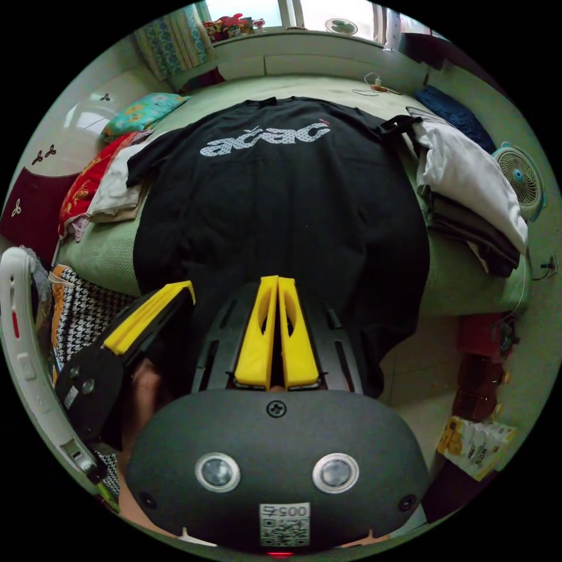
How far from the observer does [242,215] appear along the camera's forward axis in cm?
22.1

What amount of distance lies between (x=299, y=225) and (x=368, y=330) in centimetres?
15.9

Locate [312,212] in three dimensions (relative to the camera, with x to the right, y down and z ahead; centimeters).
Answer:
(3.8, -9.4, 20.2)

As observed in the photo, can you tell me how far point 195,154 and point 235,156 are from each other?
0.111 metres

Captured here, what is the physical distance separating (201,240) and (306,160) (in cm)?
21.8

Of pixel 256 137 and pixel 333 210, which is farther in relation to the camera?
pixel 256 137

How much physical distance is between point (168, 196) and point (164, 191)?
1.03 inches

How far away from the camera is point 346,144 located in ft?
0.756

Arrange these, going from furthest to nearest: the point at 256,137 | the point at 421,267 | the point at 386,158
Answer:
the point at 256,137 > the point at 386,158 > the point at 421,267

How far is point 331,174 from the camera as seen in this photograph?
0.663 feet

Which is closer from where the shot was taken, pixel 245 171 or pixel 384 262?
pixel 384 262

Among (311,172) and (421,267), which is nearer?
(421,267)

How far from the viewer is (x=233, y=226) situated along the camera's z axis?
22.0 cm

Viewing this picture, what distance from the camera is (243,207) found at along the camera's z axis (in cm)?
22.4

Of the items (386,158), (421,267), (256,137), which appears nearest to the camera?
(421,267)

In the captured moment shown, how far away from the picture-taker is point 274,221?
0.211 meters

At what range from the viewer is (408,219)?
18.1 cm

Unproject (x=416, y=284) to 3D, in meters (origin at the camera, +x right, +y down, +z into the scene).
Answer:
(0.180, 0.001, 0.178)

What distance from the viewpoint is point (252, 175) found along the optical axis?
9.37 inches

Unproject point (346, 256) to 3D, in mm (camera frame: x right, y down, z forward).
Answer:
(67, -30, 166)

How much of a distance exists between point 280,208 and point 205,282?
14.5cm

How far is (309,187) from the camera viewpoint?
21.4 centimetres

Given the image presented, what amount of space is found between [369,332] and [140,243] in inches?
16.46
